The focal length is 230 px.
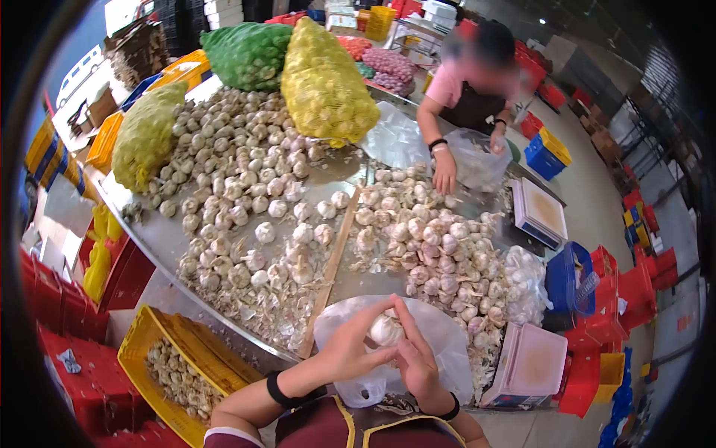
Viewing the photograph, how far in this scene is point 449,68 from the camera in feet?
2.34

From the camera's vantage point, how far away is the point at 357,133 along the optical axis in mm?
766

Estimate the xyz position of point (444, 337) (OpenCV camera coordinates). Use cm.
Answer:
(19.5, 27.8, 50.0)

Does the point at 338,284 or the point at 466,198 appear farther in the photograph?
the point at 466,198

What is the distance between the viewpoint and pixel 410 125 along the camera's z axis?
100.1 centimetres

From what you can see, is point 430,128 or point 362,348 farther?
point 430,128

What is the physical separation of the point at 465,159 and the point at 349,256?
62.7 cm

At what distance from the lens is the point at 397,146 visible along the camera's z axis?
906 mm

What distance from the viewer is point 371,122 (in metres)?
0.76

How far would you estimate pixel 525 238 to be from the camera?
0.88 m

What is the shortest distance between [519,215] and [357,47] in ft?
8.07

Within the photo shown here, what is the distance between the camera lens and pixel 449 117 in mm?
909

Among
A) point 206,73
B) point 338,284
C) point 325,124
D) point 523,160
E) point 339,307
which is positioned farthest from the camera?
point 523,160

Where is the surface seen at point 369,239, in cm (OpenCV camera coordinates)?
(0.9, 3.9, 67.0)

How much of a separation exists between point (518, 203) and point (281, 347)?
1059 millimetres

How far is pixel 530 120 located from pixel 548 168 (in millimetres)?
1106

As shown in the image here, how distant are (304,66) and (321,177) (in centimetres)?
45.9

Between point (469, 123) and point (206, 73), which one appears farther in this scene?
point (206, 73)

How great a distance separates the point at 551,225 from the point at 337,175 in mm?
982

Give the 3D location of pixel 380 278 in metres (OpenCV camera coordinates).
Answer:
(0.043, 0.155, 0.668)

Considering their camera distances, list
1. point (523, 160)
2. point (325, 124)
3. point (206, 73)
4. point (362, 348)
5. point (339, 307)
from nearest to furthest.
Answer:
1. point (362, 348)
2. point (339, 307)
3. point (325, 124)
4. point (206, 73)
5. point (523, 160)

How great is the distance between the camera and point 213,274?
52.6 cm

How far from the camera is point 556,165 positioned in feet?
7.25
